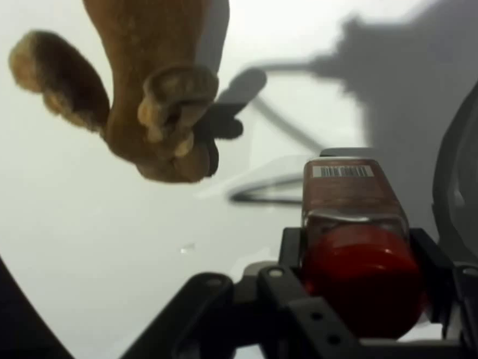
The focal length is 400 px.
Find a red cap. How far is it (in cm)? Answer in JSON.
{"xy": [359, 269], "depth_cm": 13.7}
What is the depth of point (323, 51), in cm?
23.8
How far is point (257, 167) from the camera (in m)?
0.279
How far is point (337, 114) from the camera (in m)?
0.254
